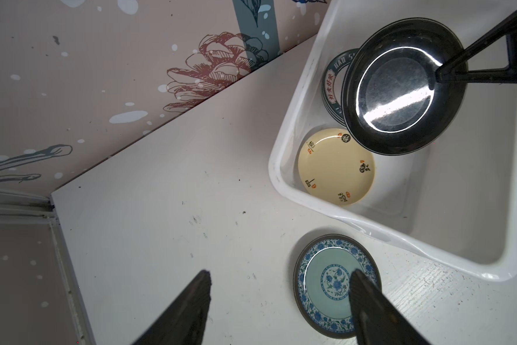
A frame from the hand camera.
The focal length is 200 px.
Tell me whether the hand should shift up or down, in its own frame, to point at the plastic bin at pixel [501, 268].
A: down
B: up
A
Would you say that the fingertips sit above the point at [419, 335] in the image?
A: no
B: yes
B
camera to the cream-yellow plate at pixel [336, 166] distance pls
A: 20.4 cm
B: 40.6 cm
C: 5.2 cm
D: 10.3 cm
B
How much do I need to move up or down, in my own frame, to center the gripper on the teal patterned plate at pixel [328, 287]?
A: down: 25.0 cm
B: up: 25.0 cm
A
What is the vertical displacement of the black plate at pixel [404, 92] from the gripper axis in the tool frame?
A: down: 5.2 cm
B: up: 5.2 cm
B
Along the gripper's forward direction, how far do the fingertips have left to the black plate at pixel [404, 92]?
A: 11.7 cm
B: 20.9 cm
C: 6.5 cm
B
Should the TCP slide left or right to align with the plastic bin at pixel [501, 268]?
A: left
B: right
B
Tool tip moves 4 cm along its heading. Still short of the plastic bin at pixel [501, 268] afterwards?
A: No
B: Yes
B
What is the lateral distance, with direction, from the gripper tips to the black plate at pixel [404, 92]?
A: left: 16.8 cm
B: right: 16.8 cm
B
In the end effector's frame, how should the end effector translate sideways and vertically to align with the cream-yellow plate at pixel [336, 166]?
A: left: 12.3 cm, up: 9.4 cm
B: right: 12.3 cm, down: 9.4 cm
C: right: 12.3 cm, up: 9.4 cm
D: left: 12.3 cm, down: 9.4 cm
B
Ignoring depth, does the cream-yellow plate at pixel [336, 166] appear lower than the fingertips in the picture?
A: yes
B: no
B
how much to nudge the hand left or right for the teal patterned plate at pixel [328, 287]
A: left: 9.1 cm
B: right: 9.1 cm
B
